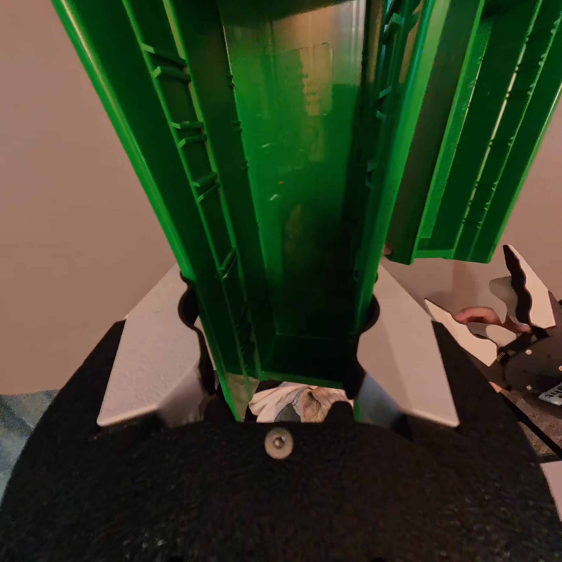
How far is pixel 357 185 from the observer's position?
15.4 centimetres

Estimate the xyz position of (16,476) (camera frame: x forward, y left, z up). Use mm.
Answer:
(48, 54, -40)

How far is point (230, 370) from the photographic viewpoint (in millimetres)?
161

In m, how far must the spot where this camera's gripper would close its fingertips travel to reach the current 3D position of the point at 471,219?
0.31

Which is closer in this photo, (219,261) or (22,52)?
(219,261)

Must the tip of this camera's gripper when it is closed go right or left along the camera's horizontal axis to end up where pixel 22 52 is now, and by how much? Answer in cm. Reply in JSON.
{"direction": "left", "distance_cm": 28.6}

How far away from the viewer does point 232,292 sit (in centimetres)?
15.7

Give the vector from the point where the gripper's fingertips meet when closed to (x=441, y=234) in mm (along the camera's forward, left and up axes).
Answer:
(211, -247, 58)

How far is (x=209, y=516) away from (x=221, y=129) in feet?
0.52

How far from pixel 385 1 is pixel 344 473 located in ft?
0.55

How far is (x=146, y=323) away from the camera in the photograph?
85 mm

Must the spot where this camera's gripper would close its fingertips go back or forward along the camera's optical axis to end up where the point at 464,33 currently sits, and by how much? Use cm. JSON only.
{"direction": "forward", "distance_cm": 5.6}

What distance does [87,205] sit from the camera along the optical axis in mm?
334

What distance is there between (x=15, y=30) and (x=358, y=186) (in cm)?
40.6

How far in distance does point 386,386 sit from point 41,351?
0.61 meters

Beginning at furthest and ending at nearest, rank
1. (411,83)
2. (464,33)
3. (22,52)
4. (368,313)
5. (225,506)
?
(22,52), (464,33), (368,313), (411,83), (225,506)

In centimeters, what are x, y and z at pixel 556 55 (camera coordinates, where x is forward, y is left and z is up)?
(22.3, -26.0, 21.3)

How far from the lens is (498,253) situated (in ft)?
1.34

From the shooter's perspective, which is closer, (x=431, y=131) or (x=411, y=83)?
(x=411, y=83)

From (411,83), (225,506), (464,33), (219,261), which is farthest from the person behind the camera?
(464,33)

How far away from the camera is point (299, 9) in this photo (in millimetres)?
122

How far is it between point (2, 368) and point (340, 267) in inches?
25.87

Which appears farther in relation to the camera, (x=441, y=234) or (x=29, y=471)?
(x=441, y=234)

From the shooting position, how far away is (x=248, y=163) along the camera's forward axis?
0.17 meters

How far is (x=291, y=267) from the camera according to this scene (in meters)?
0.21

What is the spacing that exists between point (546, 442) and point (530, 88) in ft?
3.81

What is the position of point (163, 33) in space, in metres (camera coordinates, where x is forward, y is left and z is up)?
(0.097, 0.048, 0.101)
